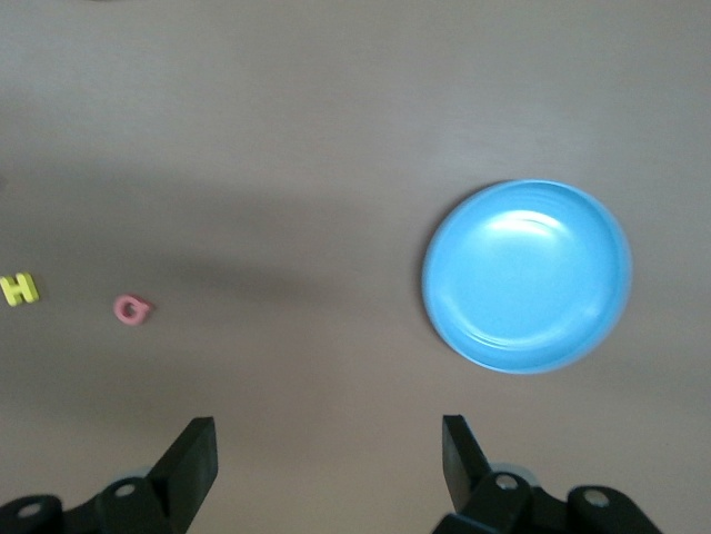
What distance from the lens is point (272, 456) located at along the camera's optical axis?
0.505 metres

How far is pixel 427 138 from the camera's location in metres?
0.423

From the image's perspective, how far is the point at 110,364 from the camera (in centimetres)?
48.8

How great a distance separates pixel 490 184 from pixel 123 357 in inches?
17.48

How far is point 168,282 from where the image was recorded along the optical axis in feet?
1.525

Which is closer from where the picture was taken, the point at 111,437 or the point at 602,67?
the point at 602,67

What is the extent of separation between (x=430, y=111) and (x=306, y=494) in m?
0.455

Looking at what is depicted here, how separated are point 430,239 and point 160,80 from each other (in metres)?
0.312

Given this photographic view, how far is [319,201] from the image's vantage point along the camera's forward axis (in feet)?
1.444

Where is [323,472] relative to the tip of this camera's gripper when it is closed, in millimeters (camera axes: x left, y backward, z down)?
(30, -343, 181)

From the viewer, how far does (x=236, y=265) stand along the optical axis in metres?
0.458

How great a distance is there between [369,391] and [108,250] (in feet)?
1.060

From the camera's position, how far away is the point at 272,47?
0.411 m

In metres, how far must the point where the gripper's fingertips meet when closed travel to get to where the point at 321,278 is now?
0.299

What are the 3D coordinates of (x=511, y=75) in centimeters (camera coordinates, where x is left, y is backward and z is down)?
(-14.7, -40.8, -18.5)

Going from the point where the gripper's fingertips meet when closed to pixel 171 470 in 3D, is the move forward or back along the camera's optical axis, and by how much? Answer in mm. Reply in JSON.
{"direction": "back", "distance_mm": 48}

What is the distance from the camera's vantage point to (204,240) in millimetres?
454

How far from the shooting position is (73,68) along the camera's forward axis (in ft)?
1.384

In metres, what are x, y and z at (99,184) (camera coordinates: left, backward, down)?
(0.270, -0.445, -0.088)

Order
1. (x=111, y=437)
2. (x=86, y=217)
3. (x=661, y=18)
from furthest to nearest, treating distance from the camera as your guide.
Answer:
(x=111, y=437)
(x=86, y=217)
(x=661, y=18)

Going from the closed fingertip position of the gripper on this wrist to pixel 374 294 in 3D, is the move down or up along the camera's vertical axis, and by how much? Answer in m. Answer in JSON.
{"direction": "up", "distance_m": 0.033}

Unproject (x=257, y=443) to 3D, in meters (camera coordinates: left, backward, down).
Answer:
(0.118, -0.502, 0.204)

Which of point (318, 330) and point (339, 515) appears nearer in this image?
point (318, 330)

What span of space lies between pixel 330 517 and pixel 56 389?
35.9cm

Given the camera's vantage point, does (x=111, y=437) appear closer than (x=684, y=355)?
No

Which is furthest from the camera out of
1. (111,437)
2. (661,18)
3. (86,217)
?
(111,437)

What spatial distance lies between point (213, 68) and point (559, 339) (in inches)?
17.48
